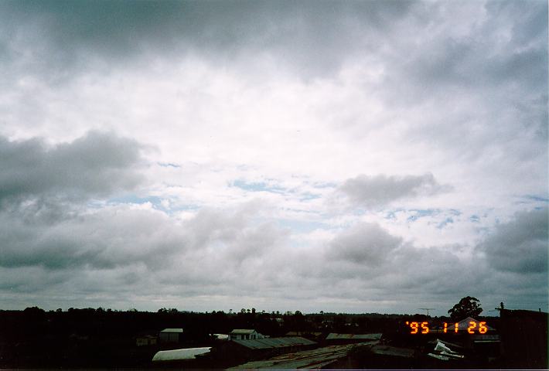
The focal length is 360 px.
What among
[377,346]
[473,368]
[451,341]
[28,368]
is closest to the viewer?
[473,368]

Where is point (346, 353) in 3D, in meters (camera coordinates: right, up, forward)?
(8.27, -19.24, 41.69)

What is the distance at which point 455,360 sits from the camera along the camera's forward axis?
39.7 m

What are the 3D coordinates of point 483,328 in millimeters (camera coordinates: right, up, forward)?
(17573, -12051, 30609)

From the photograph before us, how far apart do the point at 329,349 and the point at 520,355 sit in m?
25.5

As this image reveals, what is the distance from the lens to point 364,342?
74.5 meters

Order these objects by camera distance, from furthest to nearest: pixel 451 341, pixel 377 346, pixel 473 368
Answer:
1. pixel 451 341
2. pixel 377 346
3. pixel 473 368

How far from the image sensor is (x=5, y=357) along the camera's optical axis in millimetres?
73062

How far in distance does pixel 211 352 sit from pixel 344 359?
3770 centimetres

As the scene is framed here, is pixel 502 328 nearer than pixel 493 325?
Yes

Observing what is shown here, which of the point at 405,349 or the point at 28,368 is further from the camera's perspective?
the point at 28,368

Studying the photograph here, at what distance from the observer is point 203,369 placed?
57188mm

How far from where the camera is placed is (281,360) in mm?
41719

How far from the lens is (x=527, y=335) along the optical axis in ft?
117

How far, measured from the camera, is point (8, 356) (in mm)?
74000

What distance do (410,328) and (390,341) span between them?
42701mm

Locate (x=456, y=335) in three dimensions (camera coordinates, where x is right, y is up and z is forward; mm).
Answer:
(34394, -28406, 68812)

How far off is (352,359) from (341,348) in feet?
79.7

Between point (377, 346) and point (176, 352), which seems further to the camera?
point (176, 352)

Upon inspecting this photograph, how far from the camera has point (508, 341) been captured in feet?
125

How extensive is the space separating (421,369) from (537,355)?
12023mm

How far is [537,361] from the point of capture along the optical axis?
34.7 metres

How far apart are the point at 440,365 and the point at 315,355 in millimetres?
15141
